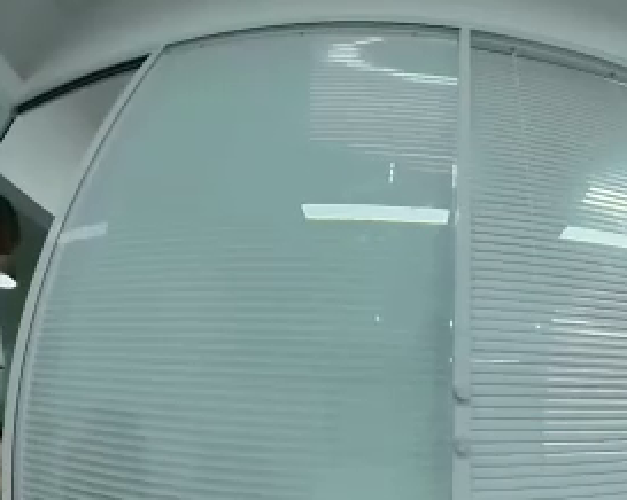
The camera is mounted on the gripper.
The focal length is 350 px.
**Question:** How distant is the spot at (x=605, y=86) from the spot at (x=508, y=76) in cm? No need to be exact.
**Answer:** approx 36cm

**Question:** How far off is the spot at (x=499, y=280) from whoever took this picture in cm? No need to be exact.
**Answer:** Around 66cm.

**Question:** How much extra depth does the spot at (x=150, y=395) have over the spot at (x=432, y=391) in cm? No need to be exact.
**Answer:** My estimate is 15cm.

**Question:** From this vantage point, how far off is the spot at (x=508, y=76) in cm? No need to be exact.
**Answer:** Approximately 99cm.

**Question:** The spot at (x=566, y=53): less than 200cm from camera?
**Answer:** yes

